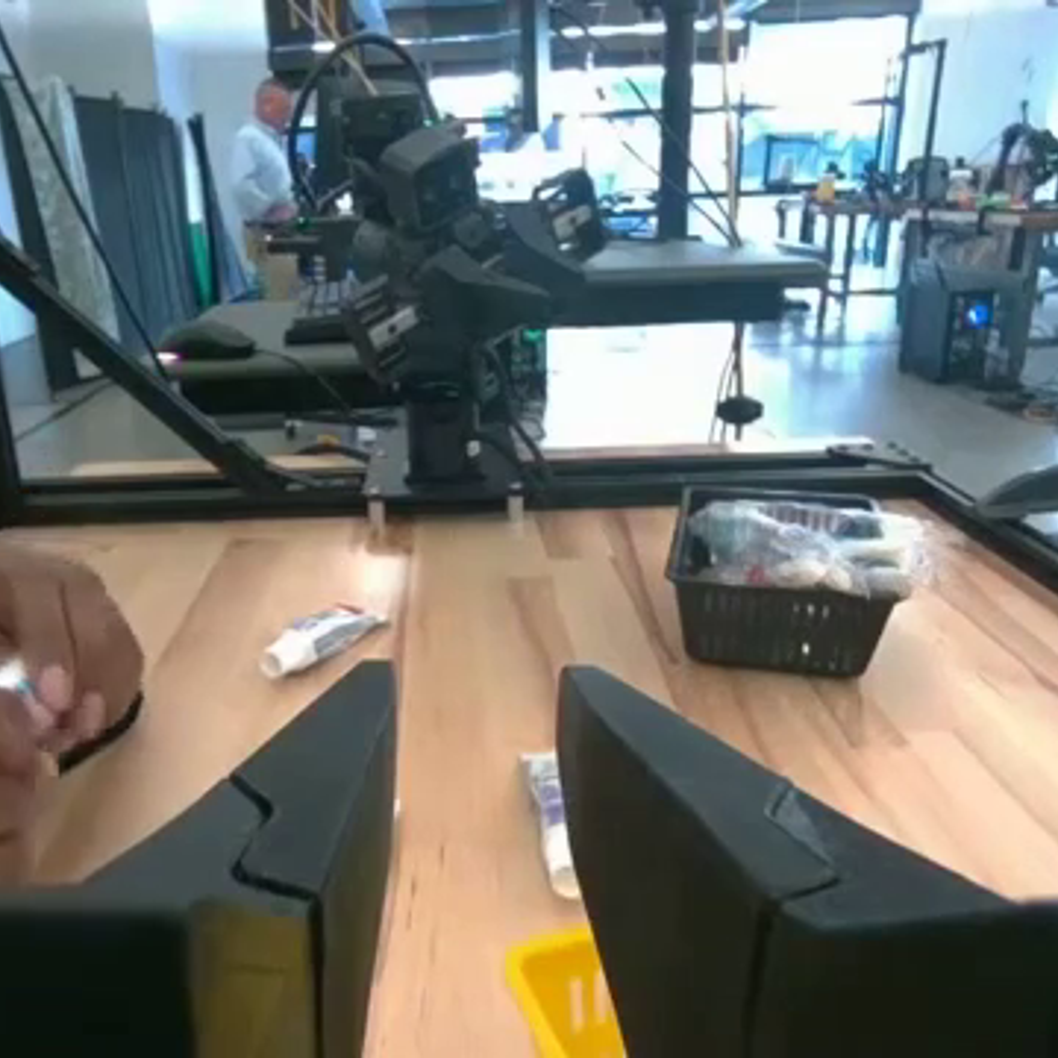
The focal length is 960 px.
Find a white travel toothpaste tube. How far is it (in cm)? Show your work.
Location: (330, 630)
Edges: (260, 666), (368, 612)
Size in the image = sqrt((368 - 260)^2 + (666 - 612)^2) = 121 px
Real size ≈ 7.1 cm
Depth = focal length * real size / size in the image = 960 * 7.1 / 121 = 56.3 cm
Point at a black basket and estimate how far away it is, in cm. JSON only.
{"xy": [780, 630], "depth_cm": 47.4}
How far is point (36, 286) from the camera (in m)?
0.699
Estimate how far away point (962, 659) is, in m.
0.497
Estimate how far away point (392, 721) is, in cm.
9.3
